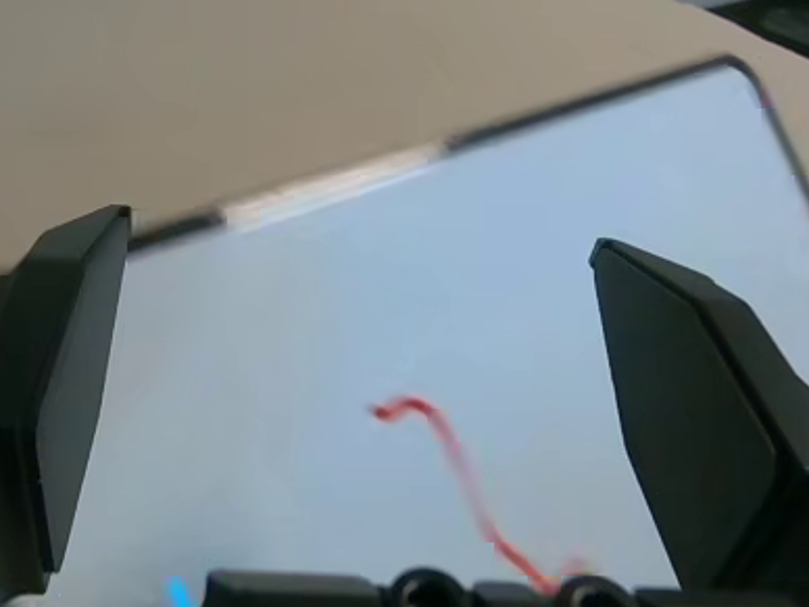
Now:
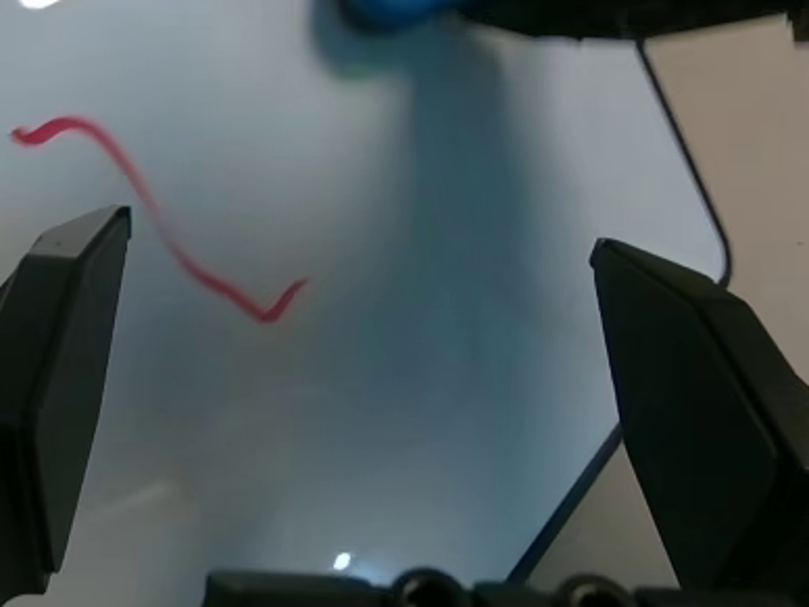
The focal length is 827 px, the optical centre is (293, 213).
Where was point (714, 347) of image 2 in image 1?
on the gripper
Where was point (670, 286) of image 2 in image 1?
on the gripper
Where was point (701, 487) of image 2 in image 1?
on the gripper
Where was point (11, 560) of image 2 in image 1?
on the gripper
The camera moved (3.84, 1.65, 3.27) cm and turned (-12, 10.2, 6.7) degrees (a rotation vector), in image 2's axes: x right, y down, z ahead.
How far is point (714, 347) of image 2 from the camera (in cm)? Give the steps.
In image 1: it moves with the camera, so can't triangulate
Depth ≈ 9.2 cm
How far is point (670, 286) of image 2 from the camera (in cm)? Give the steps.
In image 1: it moves with the camera, so can't triangulate
Depth ≈ 10.3 cm
